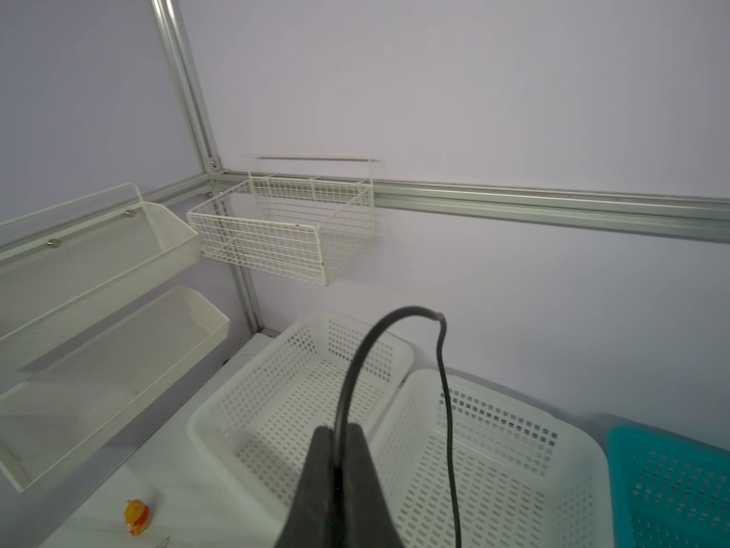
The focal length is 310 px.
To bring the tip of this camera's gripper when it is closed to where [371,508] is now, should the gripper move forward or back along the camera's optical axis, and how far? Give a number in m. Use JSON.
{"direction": "back", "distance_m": 0.030}

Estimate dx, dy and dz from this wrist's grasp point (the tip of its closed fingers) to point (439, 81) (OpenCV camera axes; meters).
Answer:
(0.100, -0.271, 0.290)

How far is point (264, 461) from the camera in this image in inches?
20.83

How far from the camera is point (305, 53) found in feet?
1.442

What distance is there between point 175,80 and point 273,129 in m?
0.218

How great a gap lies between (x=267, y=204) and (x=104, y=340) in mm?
365

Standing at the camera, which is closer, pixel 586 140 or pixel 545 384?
pixel 586 140

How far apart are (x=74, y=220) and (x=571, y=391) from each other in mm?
802

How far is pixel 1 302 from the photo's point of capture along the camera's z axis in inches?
14.51

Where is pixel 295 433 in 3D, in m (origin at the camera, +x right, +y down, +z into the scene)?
(-0.132, 0.276, 0.567)

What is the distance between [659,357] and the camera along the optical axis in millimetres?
431

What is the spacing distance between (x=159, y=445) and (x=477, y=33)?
2.606 ft

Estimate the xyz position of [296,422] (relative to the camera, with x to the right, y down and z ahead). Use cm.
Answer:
(-13.5, 26.5, 58.5)

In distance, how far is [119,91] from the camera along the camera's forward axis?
460mm

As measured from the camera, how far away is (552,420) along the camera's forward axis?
46.2 cm

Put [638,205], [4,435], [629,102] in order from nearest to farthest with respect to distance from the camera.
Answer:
[629,102] → [638,205] → [4,435]

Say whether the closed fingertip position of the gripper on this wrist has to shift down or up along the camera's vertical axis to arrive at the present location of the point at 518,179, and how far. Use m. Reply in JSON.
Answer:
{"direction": "up", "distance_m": 0.159}

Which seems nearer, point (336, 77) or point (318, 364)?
point (336, 77)

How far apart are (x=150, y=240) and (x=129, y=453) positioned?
15.71 inches

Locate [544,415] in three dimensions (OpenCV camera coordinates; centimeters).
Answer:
(24.8, 18.5, 46.7)

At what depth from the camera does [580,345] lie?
468mm

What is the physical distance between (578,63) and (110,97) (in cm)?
64.3

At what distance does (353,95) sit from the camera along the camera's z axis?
0.438 meters

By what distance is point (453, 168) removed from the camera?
1.401ft

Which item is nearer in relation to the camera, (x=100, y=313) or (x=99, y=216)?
(x=100, y=313)

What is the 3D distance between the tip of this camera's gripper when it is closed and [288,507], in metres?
0.488

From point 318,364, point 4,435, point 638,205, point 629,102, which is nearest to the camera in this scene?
point 629,102
